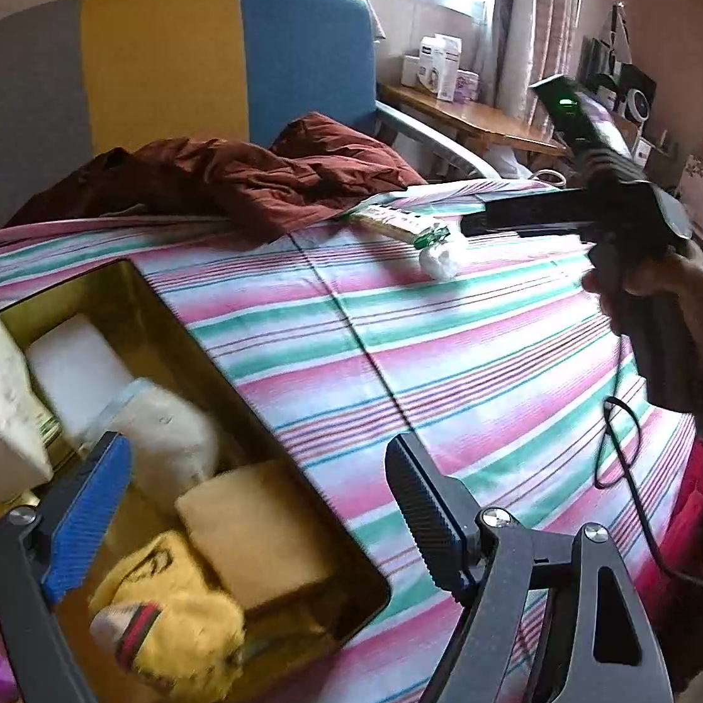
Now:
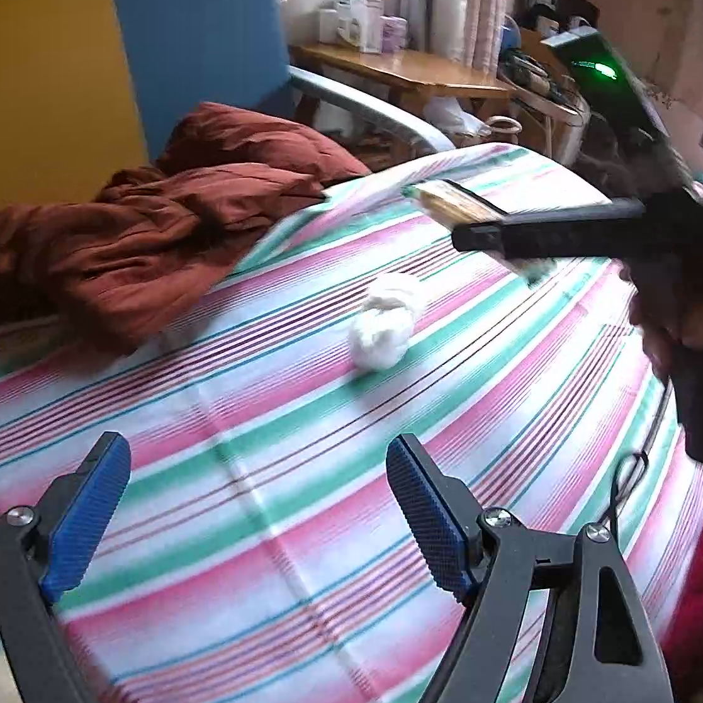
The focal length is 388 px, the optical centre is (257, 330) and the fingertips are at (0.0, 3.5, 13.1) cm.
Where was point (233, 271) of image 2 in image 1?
[344, 213]
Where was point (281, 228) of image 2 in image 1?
[375, 200]
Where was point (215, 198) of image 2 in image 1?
[333, 167]
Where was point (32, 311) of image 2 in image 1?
[191, 208]
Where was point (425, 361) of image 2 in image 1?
[468, 289]
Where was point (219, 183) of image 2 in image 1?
[335, 160]
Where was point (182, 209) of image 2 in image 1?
[311, 169]
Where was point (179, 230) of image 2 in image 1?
[309, 180]
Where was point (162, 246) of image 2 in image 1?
[297, 186]
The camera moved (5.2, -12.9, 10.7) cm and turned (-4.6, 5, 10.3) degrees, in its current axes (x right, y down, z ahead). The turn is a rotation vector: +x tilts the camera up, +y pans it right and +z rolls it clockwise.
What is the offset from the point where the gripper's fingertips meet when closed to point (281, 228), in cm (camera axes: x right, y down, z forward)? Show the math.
Same point in image 1: (375, 200)
Lens distortion: too large to triangulate
Estimated depth ≈ 33.2 cm
Right of the camera ≈ 2.1 cm
Down from the camera ≈ -9.0 cm
From the fingertips = (right, down, depth) − fingertips = (2.1, -9.0, 33.2) − (0.0, 3.5, 13.1) = (2.1, -12.5, 20.1) cm
Would closing now pinch that exact spot? no
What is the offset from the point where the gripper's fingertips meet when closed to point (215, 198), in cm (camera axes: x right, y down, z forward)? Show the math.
Same point in image 1: (333, 167)
Lens distortion: too large to triangulate
Estimated depth ≈ 31.2 cm
Right of the camera ≈ -3.5 cm
Down from the camera ≈ -11.1 cm
From the fingertips = (right, down, depth) − fingertips = (-3.5, -11.1, 31.2) − (0.0, 3.5, 13.1) = (-3.5, -14.6, 18.1) cm
Would closing now pinch that exact spot? no
